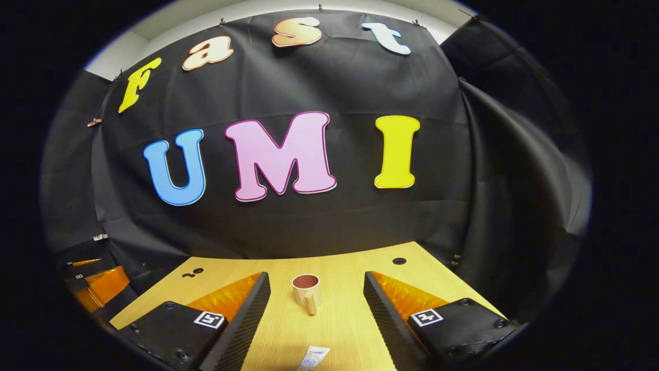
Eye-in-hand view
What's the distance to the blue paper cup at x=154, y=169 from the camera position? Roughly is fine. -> I can't answer that: there isn't a blue paper cup in the photo.
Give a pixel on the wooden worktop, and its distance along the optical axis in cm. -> x=342, y=331, 31 cm
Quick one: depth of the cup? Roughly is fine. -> 39 cm
